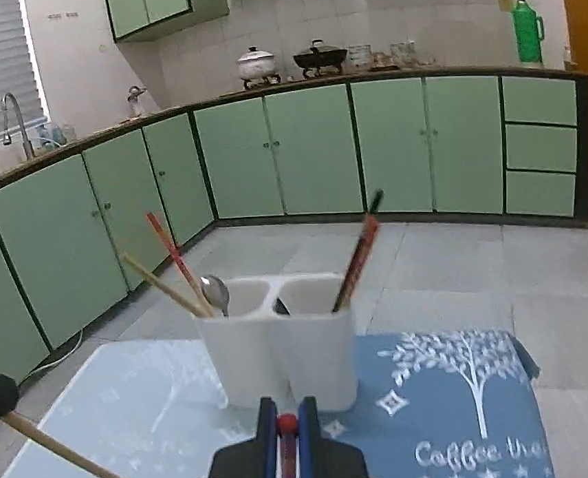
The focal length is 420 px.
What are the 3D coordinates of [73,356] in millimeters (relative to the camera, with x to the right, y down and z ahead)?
(-908, 453, 1516)

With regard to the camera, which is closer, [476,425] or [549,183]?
[476,425]

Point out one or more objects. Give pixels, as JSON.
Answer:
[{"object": "wooden chopstick", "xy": [78, 461]}]

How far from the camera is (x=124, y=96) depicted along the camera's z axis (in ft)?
8.360

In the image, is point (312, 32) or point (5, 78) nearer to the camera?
point (5, 78)

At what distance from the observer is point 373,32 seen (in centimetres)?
230.8

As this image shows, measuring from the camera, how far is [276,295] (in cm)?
39.4

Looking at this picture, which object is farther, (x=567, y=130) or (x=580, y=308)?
(x=567, y=130)

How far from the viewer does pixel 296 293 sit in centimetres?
40.4

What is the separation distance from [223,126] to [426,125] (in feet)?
3.616

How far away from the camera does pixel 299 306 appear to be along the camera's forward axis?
397mm

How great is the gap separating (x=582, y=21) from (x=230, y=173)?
7.596 ft

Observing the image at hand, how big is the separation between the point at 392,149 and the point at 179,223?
1.184 m

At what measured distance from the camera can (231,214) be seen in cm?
256.2

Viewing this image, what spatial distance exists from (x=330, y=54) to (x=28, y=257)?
1.776 metres

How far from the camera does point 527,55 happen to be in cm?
163.8

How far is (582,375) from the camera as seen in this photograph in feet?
3.171

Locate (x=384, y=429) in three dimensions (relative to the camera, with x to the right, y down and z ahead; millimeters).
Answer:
(88, 178, 364)
